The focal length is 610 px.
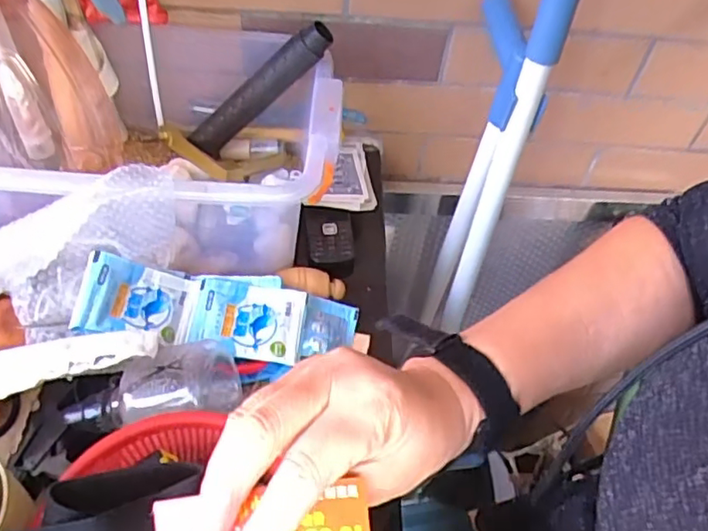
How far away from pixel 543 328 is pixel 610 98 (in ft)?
1.334

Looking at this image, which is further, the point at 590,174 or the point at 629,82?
the point at 590,174

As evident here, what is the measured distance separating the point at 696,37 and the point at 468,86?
21.3cm

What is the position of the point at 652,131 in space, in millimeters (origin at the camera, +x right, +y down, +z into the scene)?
(329, -148, 679)

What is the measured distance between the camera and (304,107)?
2.039 feet

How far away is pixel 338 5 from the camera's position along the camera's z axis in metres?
0.584

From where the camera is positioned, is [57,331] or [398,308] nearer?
[57,331]

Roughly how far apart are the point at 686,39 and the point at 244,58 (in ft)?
1.382

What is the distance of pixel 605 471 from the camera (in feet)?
0.874

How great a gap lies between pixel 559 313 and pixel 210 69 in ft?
1.402

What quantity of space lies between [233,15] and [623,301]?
1.449 ft

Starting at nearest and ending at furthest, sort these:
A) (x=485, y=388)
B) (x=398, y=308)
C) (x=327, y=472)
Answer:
(x=327, y=472)
(x=485, y=388)
(x=398, y=308)

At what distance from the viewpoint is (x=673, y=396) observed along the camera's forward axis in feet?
0.792

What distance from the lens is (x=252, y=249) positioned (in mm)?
553

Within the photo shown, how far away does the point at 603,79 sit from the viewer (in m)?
0.626

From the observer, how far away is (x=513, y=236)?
2.443 ft

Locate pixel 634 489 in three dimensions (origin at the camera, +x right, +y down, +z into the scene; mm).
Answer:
(107, 85, 234)

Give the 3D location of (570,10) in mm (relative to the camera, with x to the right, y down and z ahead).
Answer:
(150, -177, 427)

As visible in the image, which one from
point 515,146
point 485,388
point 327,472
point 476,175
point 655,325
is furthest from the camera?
point 476,175

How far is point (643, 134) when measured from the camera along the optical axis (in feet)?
2.242

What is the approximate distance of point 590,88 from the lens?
0.638 metres

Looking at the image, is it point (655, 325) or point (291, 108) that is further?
point (291, 108)

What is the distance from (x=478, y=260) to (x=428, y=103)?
0.584ft
